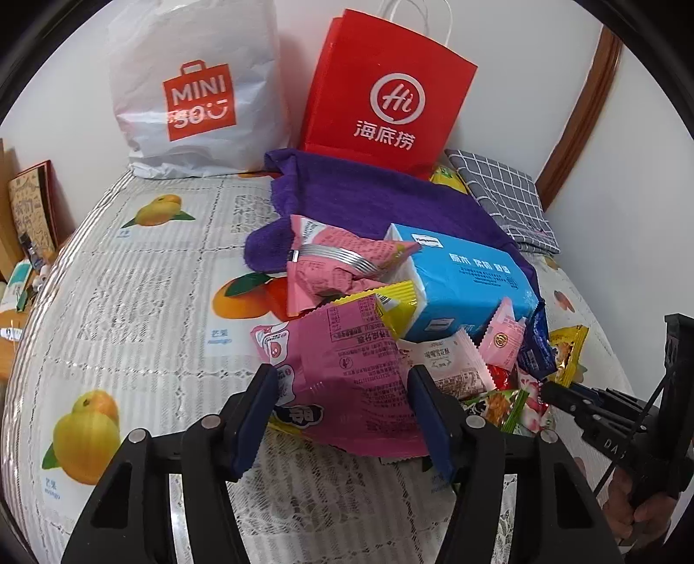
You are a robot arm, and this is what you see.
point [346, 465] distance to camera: 13.1 centimeters
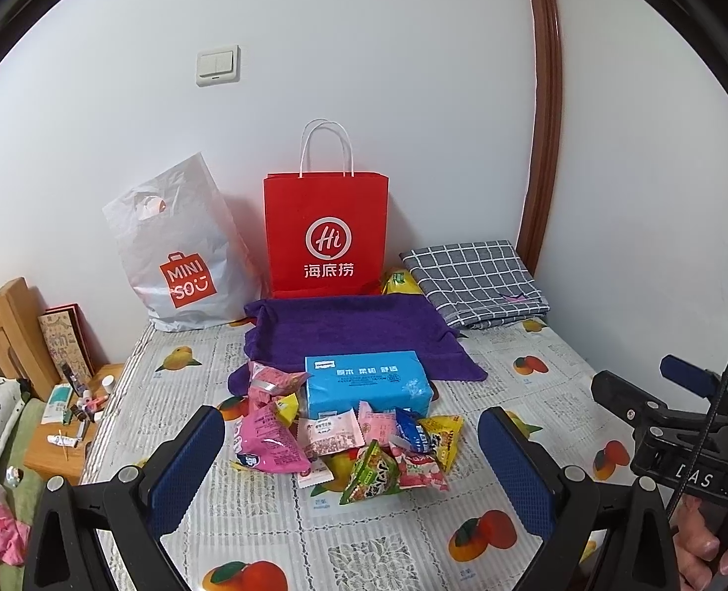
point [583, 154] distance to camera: 56.2 centimeters
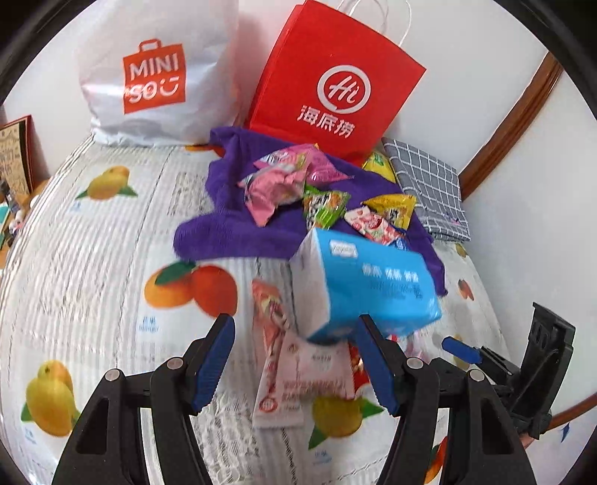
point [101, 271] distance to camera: 14.9 centimeters
